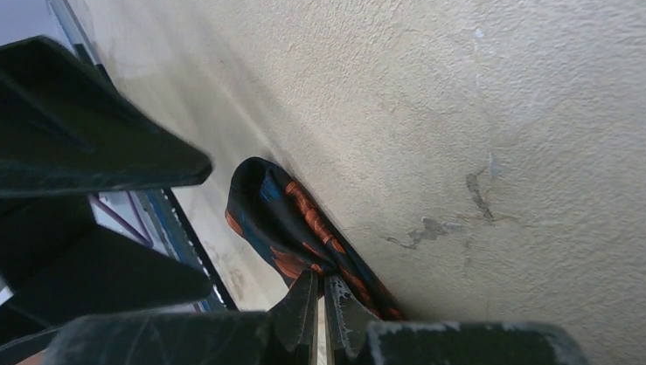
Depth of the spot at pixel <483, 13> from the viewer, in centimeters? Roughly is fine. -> 7 centimeters
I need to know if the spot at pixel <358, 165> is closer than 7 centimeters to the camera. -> no
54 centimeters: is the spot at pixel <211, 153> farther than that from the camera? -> no
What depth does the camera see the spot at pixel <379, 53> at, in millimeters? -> 99 millimeters
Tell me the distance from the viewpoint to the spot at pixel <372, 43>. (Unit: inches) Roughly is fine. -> 4 inches
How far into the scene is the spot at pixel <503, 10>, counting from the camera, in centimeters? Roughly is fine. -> 7 centimeters
